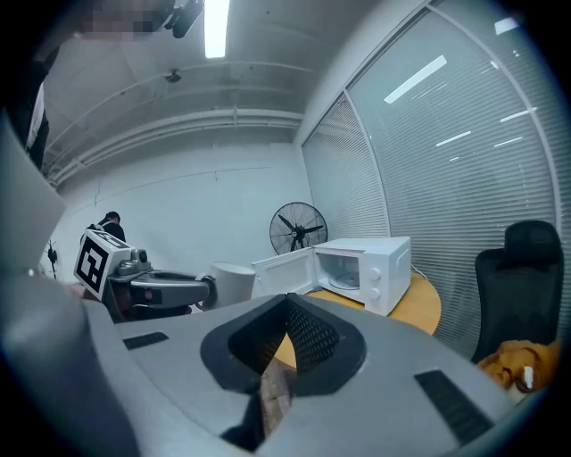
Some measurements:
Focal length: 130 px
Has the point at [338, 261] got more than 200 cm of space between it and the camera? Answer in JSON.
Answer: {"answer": false}
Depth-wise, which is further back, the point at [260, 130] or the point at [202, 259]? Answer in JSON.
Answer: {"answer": "point at [260, 130]"}
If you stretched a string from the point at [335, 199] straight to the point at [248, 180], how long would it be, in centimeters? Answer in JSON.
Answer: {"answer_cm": 127}
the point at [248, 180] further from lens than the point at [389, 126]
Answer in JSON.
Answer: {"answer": true}
